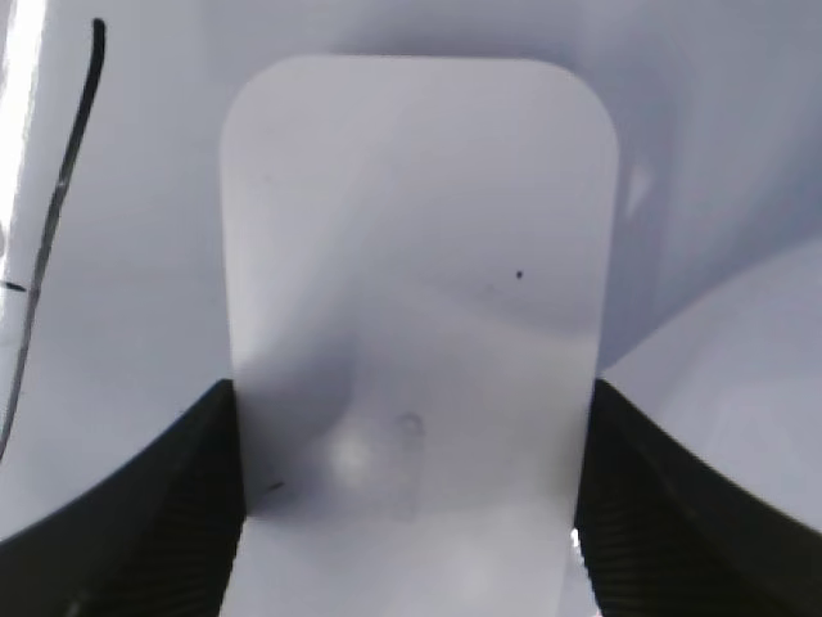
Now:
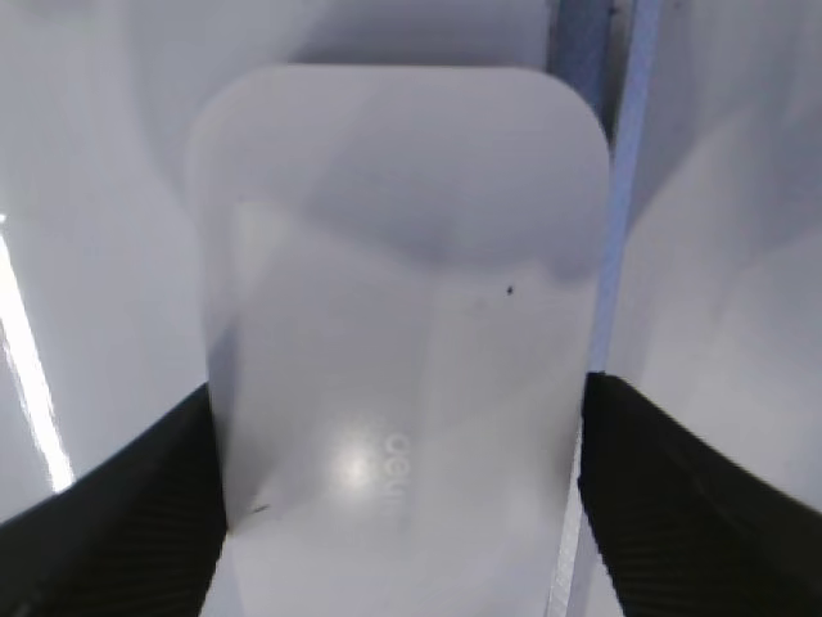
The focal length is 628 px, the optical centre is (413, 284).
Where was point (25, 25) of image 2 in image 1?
out of view
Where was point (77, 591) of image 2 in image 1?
on the gripper
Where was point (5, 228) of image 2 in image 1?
out of view
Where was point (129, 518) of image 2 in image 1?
on the gripper
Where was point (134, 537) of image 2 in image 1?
on the gripper
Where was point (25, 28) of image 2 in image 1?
out of view
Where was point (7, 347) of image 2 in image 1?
out of view
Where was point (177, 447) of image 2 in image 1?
on the gripper
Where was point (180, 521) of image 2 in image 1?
on the gripper
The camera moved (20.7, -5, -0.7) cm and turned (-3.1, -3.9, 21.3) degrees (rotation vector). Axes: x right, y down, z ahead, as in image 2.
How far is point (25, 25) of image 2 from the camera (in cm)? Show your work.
Match in image 1: out of view, so can't triangulate
Estimated depth ~ 10.8 cm
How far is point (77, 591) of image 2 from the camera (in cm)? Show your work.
Match in image 1: it moves with the camera, so can't triangulate
Estimated depth ~ 6.4 cm
